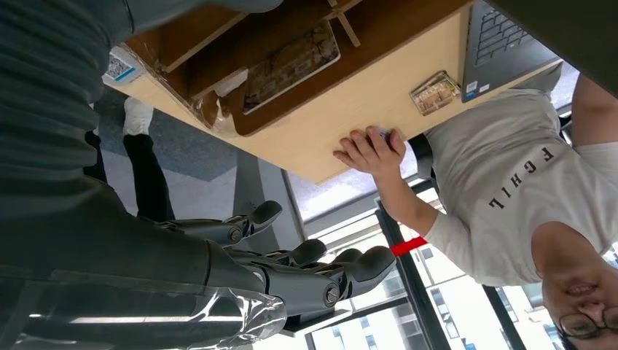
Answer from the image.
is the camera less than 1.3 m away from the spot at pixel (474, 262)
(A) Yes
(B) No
(A) Yes

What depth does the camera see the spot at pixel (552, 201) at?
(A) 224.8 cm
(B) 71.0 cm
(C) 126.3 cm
(B) 71.0 cm

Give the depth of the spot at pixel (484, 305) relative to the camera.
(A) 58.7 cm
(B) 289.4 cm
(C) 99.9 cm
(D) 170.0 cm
(B) 289.4 cm

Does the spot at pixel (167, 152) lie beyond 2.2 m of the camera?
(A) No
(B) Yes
(A) No

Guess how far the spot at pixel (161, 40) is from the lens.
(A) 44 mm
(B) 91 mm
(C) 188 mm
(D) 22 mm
(C) 188 mm

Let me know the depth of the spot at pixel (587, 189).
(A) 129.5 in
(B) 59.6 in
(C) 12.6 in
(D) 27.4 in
(D) 27.4 in

